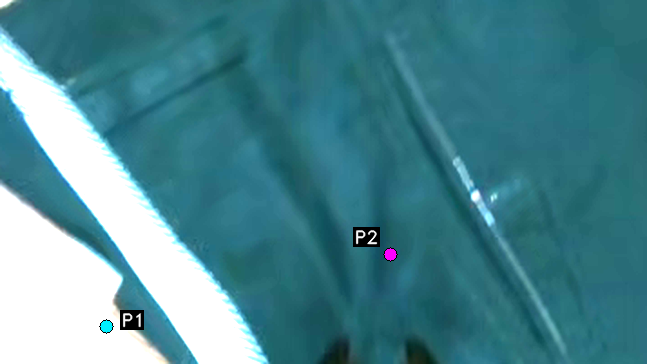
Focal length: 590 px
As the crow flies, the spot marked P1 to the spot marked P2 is 124 millimetres.
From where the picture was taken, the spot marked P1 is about 260 millimetres away.
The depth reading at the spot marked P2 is 261 millimetres.
